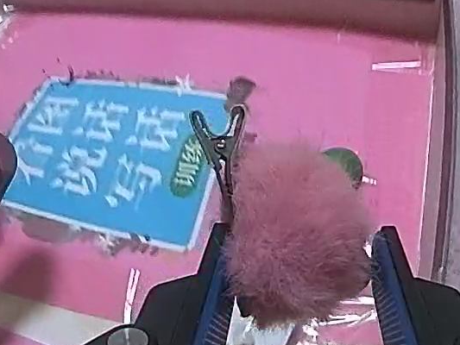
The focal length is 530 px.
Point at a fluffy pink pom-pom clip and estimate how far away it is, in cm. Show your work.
Pixel: (301, 227)
Edges: (231, 233), (369, 235)
Apparent span = √((369 − 231)² + (235 − 233)²) = 138 px
True span ≈ 3.0 cm
Depth = focal length × true span / apparent span = 530 × 3.0 / 138 = 11.5 cm
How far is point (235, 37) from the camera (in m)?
0.296
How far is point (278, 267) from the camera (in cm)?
10.9
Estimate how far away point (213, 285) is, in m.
0.098
